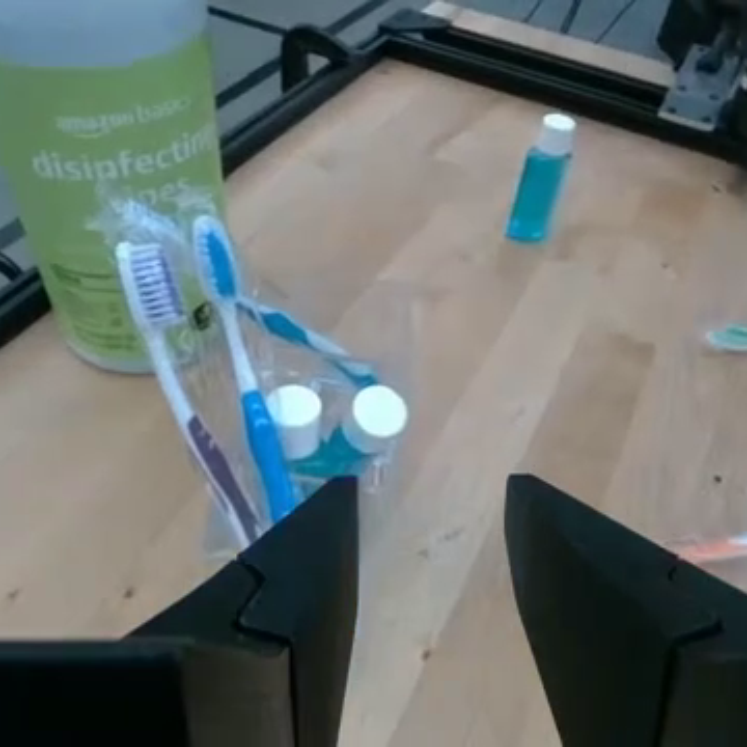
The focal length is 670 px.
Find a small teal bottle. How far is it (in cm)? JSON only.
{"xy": [548, 162], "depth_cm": 46.0}
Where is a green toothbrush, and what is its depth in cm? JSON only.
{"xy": [737, 339], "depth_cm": 44.3}
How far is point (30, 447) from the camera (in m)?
0.358
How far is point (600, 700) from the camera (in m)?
0.073
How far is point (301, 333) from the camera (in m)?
0.315
